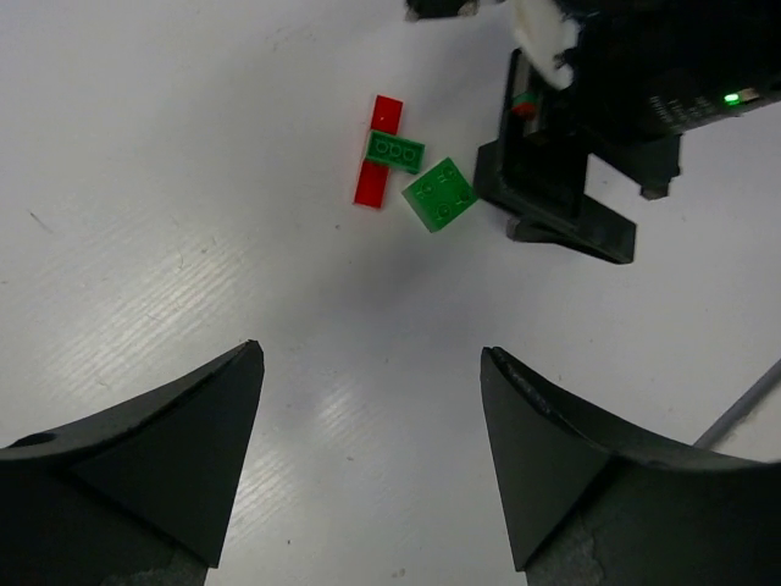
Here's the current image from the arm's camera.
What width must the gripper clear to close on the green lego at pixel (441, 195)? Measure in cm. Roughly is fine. 3 cm
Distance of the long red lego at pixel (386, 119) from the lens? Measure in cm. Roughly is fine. 27 cm
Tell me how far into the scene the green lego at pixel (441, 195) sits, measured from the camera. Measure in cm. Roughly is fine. 28 cm
